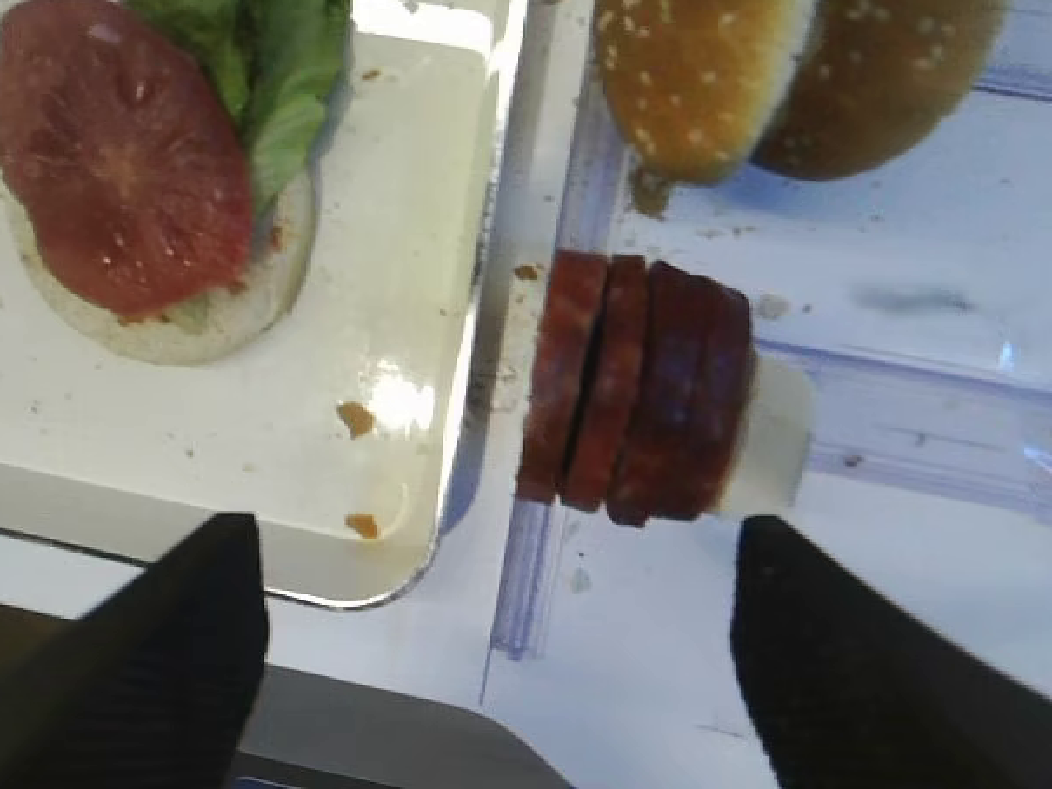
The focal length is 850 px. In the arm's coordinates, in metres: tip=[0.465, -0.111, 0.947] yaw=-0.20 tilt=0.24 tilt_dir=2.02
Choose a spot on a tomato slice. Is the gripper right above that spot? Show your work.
Tomato slice: pixel (119, 153)
Spot straight below the gripper: (541, 443)
Error right in the image ≈ -0.110 m
Error up in the image ≈ 0.061 m
Image right, in the arm's axes = (cos(yaw), sin(yaw)) = (cos(-0.20), sin(-0.20)) = (0.980, -0.199)
Image up, in the arm's axes = (-sin(yaw), cos(yaw)) = (0.199, 0.980)
Move = error right * image right + error up * image up = -0.110 * (0.980, -0.199) + 0.061 * (0.199, 0.980) = (-0.096, 0.082) m
Goal = tip + move = (0.465, -0.111) + (-0.096, 0.082) = (0.369, -0.029) m
Distance to move = sqrt((-0.096)^2 + 0.082^2) = 0.126 m
Lined up (within 0.02 m)? 0.126 >= 0.02, so no
